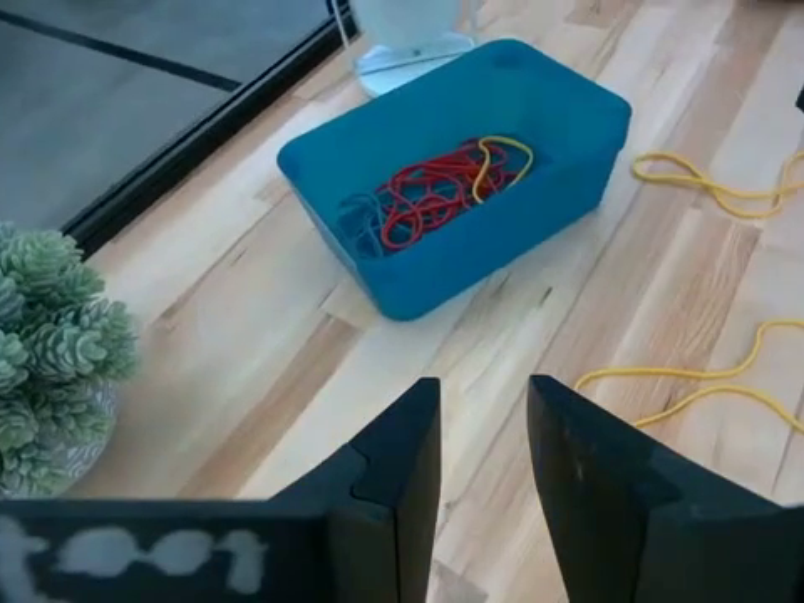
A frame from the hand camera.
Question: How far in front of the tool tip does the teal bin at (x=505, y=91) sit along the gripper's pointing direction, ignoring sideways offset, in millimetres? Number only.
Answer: 321

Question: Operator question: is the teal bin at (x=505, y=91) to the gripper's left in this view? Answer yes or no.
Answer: no

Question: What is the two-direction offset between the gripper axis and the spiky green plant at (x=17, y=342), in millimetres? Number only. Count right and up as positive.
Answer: [-171, -27]

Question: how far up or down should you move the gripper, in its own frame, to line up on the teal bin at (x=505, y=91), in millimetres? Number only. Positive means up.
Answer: 69

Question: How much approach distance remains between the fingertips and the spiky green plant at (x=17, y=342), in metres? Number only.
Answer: 0.090

